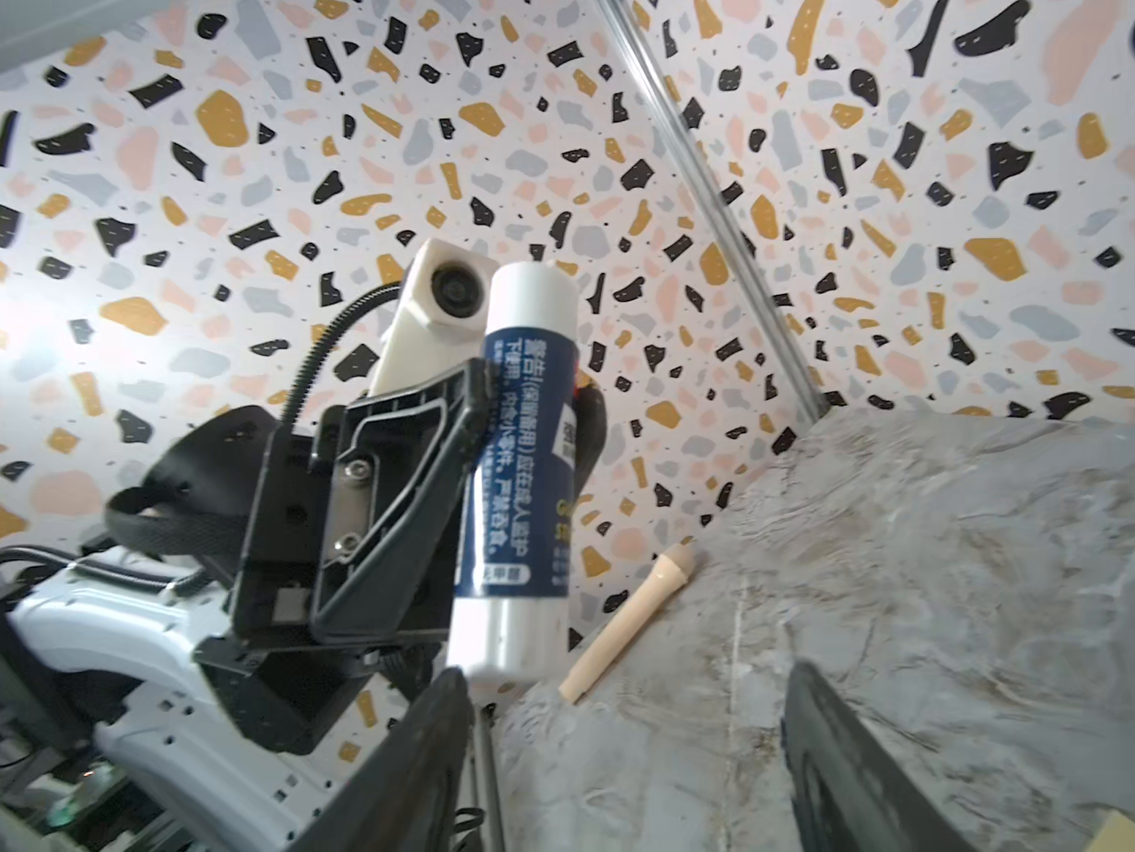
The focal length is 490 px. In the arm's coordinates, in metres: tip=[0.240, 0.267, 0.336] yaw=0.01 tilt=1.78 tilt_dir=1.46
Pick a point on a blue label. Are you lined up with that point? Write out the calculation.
Blue label: pixel (513, 561)
Going straight down, the gripper lands: below the picture
Error right in the picture: about -0.010 m
Error up in the picture: about 0.013 m
Picture right, in the arm's axes = (cos(yaw), sin(yaw)) = (cos(0.01), sin(0.01)) = (1.000, 0.010)
Picture up, in the arm's axes = (-sin(yaw), cos(yaw)) = (-0.010, 1.000)
Move = error right * picture right + error up * picture up = -0.010 * (1.000, 0.010) + 0.013 * (-0.010, 1.000) = (-0.010, 0.013) m
Goal = tip + move = (0.240, 0.267) + (-0.010, 0.013) = (0.230, 0.280) m
Distance to move = sqrt((-0.010)^2 + 0.013^2) = 0.016 m
Lined up (within 0.02 m)? 0.016 < 0.02, so yes
